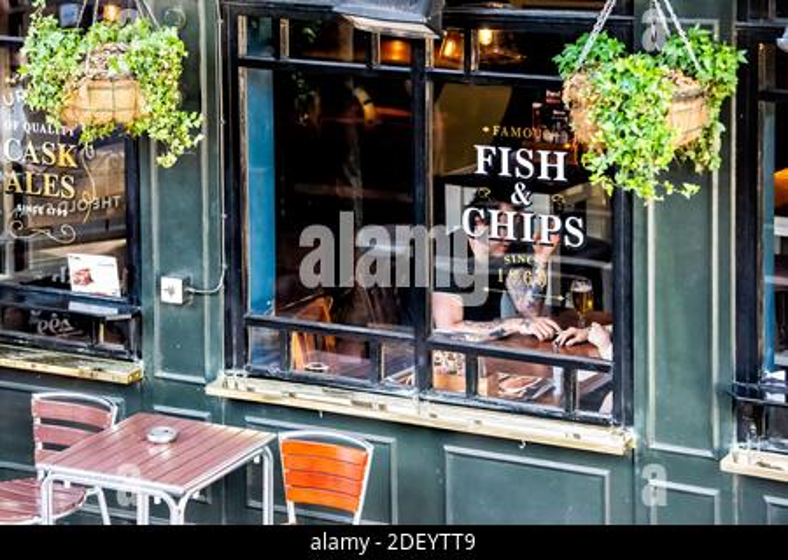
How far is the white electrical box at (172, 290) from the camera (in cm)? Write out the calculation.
Endpoints: (174, 276), (174, 305)
True size ≈ 14.8 cm
Apparent size = 305 − 276 = 29 px
Focal length ≈ 1780 px
Distance from the camera = focal length × true size / apparent size = 1780 × 14.8 / 29 = 908.4 cm
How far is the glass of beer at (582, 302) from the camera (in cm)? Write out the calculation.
Endpoints: (579, 278), (585, 326)
True size ≈ 23.2 cm
Apparent size = √((585 − 579)² + (326 − 278)²) = 48 px
Distance from the camera = focal length × true size / apparent size = 1780 × 23.2 / 48 = 860.3 cm
